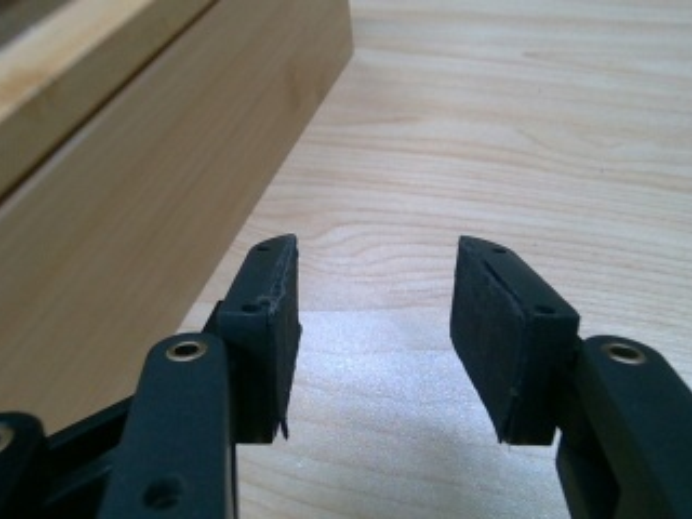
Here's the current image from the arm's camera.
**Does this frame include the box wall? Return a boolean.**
True

